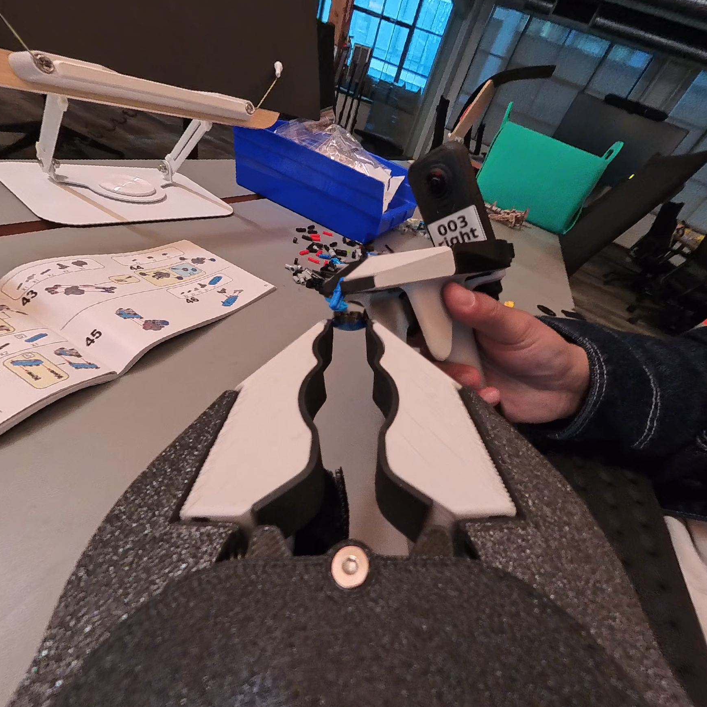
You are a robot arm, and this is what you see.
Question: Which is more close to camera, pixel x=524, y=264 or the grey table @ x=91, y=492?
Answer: The grey table @ x=91, y=492.

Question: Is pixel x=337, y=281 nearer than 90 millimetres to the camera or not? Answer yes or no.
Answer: No.

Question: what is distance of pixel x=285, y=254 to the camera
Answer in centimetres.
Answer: ~43.8 centimetres.

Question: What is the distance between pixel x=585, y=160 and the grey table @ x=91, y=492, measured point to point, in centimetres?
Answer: ~151.3 centimetres.

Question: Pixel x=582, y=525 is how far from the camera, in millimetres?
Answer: ~61 millimetres.

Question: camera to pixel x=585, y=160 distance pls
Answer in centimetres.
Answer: ~111.5 centimetres.

